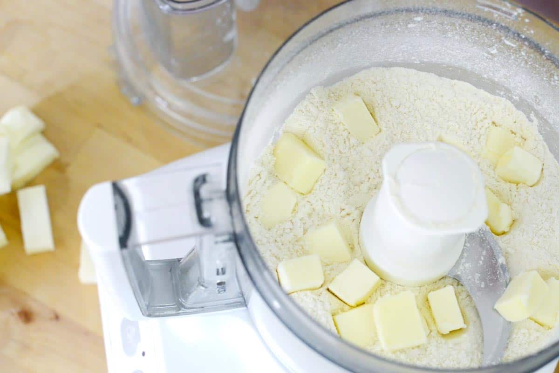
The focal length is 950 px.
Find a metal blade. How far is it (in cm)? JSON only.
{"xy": [485, 288], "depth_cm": 43.4}
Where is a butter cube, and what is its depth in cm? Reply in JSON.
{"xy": [297, 163], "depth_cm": 43.4}
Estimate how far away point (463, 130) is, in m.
0.454
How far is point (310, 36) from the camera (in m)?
0.442
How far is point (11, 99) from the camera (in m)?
0.638
